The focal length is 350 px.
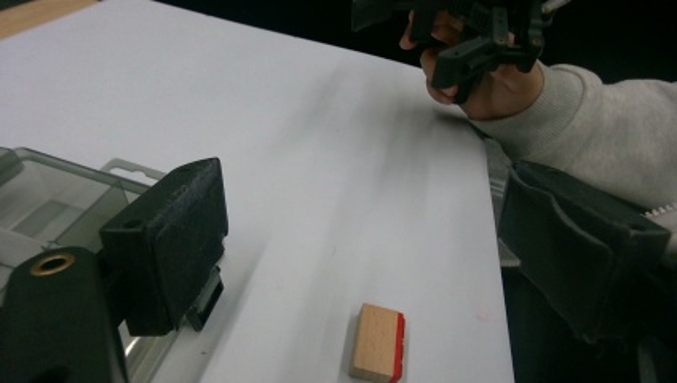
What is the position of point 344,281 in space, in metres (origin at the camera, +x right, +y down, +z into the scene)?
(0.003, 0.057, 0.219)

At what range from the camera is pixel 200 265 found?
3.25 inches

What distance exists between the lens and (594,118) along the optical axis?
11.98 inches

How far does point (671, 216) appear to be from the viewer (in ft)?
1.02

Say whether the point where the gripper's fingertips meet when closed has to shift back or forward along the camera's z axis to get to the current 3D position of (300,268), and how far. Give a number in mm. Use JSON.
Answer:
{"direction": "forward", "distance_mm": 108}

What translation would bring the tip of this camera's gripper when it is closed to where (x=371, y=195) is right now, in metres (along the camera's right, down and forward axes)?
(0.016, 0.001, 0.165)

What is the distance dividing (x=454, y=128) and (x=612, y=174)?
0.15 m

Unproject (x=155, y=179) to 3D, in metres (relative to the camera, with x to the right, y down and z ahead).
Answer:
(-0.112, -0.007, 0.210)

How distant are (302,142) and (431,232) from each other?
0.14m

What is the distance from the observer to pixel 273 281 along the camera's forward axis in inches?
8.28

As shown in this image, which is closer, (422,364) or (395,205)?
(422,364)

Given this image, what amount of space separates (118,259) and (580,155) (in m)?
0.38

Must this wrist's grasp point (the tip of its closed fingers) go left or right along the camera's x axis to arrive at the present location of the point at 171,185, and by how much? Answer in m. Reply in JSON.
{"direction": "left", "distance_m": 0.048}

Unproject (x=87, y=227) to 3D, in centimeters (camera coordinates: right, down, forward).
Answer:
(-13.0, 1.8, 17.8)

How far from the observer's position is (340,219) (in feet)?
0.83

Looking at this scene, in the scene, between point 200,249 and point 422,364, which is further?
point 422,364

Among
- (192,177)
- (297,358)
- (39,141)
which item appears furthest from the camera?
(39,141)

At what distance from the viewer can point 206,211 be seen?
0.281 feet

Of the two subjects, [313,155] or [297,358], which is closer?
[297,358]

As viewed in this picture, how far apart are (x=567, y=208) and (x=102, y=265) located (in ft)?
0.31

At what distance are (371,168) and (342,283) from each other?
0.384 feet

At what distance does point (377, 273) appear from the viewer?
22.7 cm

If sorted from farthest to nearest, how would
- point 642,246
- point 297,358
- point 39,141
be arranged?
point 39,141 → point 297,358 → point 642,246

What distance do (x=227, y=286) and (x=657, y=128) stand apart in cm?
39.0

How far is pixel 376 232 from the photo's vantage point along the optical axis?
0.25 metres

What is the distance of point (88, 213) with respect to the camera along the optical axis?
0.583 feet

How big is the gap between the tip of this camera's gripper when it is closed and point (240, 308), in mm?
124
